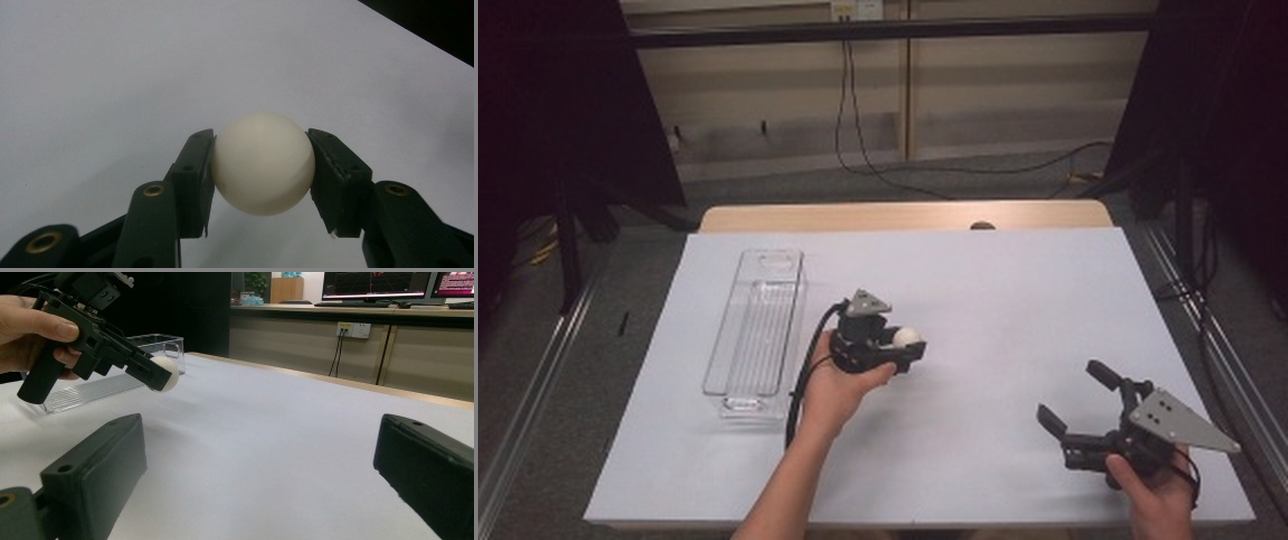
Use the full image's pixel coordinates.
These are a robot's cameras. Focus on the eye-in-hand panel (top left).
the spot at pixel (298, 214) depth (from camera): 16.5 cm
front-most of the spot at pixel (128, 199), the cream-white ball at (263, 163): the cream-white ball at (263, 163)
the spot at pixel (354, 205) observed depth: 6.3 cm
